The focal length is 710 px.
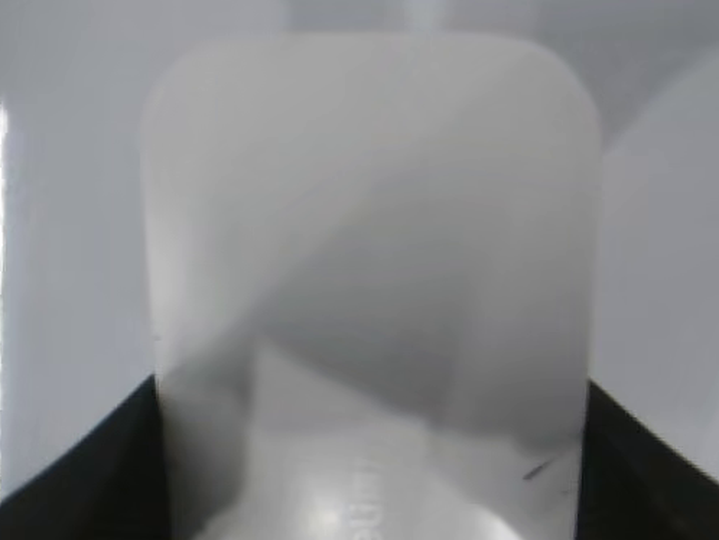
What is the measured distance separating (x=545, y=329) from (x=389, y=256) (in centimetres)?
2.4

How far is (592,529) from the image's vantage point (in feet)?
0.319

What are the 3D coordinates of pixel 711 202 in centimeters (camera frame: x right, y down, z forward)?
(8.3, -1.6, 16.7)

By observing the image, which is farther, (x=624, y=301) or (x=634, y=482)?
(x=624, y=301)

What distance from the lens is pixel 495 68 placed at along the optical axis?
0.091 m

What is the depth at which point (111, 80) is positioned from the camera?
0.574ft

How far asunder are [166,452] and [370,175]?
51 mm

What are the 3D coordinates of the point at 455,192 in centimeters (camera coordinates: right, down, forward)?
(1.3, -1.0, 9.3)

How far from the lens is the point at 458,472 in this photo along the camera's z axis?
0.330 ft

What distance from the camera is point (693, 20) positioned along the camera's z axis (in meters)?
0.157

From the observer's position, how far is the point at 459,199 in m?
0.093

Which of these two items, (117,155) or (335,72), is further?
(117,155)

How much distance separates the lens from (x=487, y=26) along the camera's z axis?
0.162 meters

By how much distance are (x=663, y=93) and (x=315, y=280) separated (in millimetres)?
108

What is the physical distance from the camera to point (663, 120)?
0.163 m

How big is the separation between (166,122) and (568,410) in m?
0.068
